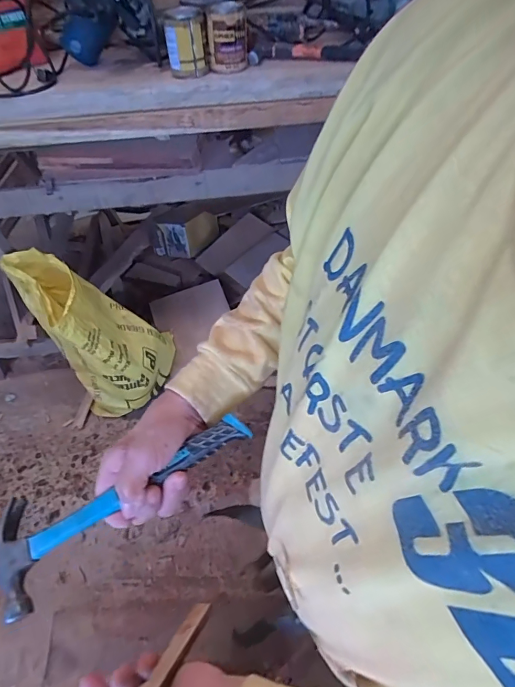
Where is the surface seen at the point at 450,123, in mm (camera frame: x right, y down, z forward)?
(84, -96, 183)

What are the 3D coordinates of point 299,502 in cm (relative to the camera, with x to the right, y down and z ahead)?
(3.0, 11.6, 29.8)

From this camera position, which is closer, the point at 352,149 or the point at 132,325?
the point at 352,149

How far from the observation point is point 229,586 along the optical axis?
1.17 meters

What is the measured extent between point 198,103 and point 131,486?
0.85 m

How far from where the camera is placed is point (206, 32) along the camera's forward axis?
2.925 feet

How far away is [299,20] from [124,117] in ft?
1.60

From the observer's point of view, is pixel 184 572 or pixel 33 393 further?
pixel 33 393

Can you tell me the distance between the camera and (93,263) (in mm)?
2120

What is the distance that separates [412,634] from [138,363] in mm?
1161

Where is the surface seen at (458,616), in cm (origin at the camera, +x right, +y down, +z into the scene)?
(8.7, 11.9, 17.8)

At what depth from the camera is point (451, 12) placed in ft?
0.61

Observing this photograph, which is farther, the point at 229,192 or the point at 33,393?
the point at 33,393

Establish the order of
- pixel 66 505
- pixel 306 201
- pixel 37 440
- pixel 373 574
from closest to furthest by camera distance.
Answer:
1. pixel 373 574
2. pixel 306 201
3. pixel 66 505
4. pixel 37 440

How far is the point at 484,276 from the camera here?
15.0cm

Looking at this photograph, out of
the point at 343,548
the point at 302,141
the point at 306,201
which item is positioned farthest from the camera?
the point at 302,141

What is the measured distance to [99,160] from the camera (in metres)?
1.07

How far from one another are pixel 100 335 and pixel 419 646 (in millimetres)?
1110

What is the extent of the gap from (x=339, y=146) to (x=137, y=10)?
3.031 feet

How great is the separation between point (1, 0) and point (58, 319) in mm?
727

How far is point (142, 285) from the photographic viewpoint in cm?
180.7

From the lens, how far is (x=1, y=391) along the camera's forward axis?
1579 millimetres

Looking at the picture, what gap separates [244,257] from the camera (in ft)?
6.08
